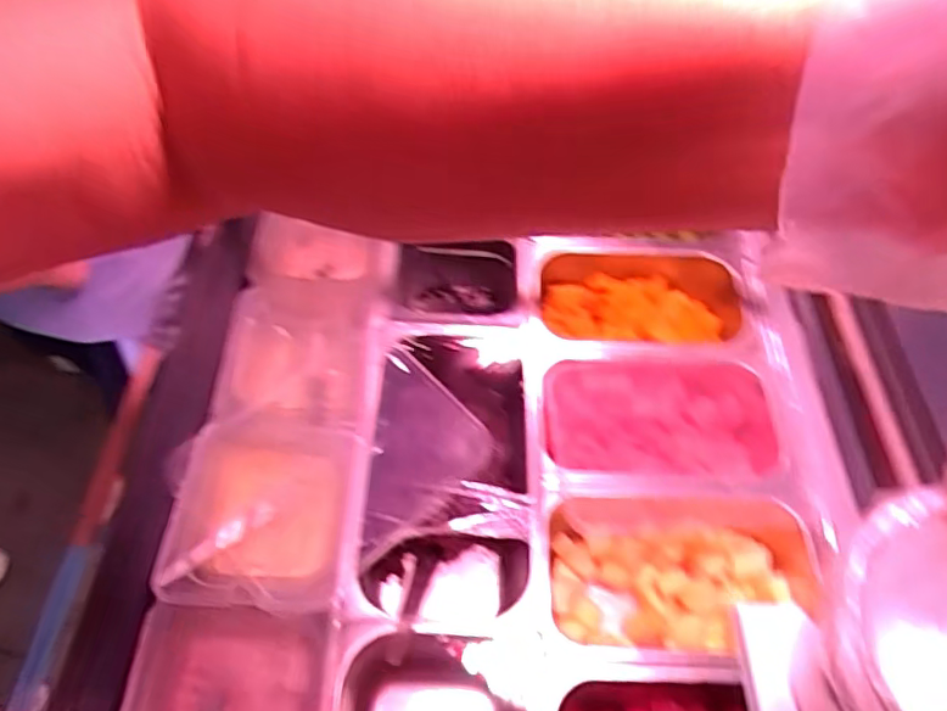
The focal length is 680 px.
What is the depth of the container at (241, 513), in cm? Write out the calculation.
Opposite edges: (171, 513), (345, 513)
True size ≈ 16.1 cm
Size in pixels = 345 − 171 = 174 px
Depth = focal length × true size / size in pixels = 680 × 16.1 / 174 = 62.9 cm
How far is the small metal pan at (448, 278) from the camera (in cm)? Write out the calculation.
Opposite edges: (397, 278), (516, 278)
True size ≈ 14.6 cm
Size in pixels = 516 − 397 = 119 px
Depth = focal length × true size / size in pixels = 680 × 14.6 / 119 = 83.4 cm
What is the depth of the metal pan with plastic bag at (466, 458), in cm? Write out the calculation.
Opposite edges: (454, 335), (445, 628)
True size ≈ 30.3 cm
Size in pixels = √((454 − 445)² + (628 − 335)²) = 293 px
Depth = focal length × true size / size in pixels = 680 × 30.3 / 293 = 70.3 cm
